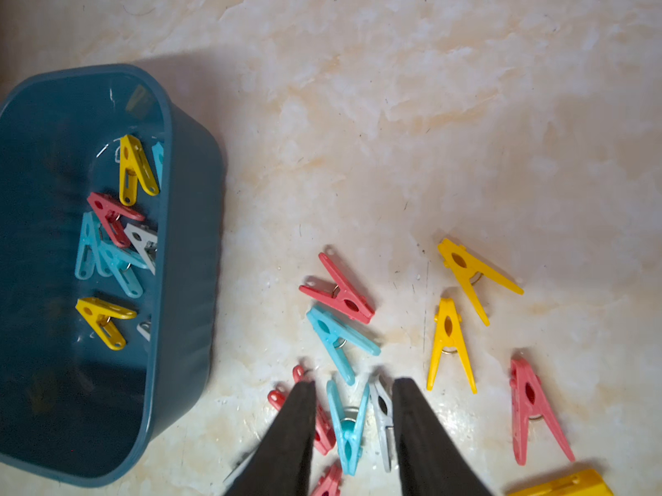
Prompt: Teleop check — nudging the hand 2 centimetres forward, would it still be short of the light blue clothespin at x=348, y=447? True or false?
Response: True

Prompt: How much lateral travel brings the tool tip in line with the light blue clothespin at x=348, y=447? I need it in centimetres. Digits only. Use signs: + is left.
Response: 0.5

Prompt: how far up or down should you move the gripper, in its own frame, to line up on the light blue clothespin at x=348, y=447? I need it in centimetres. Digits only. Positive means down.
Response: 11.4

